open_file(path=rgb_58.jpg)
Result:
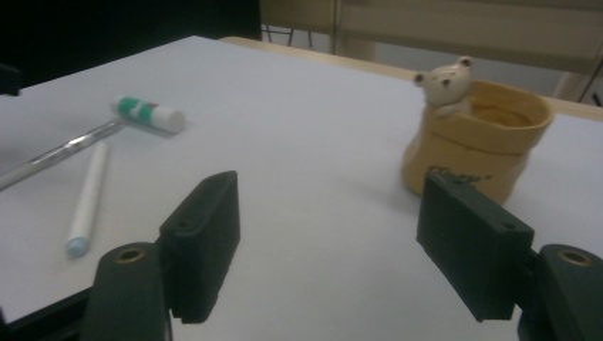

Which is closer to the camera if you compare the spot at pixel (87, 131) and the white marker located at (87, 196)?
The white marker located at (87, 196).
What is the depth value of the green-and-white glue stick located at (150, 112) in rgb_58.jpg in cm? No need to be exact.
33 cm.
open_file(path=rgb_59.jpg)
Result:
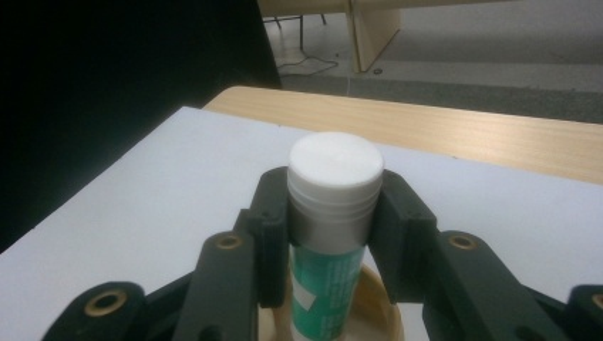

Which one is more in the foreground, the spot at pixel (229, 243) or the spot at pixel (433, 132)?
The spot at pixel (229, 243).
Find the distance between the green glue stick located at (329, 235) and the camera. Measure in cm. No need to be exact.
9 cm.
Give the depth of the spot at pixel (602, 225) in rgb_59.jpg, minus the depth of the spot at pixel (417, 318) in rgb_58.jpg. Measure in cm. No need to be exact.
3 cm.
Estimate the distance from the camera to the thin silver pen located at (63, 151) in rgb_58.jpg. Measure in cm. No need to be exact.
30 cm.
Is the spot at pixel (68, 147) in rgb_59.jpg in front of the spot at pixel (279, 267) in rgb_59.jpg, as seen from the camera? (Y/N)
N.
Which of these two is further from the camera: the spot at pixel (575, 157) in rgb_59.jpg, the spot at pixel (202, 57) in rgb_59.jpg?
The spot at pixel (202, 57) in rgb_59.jpg.
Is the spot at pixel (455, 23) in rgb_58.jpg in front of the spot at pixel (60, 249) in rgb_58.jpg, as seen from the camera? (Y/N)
N.
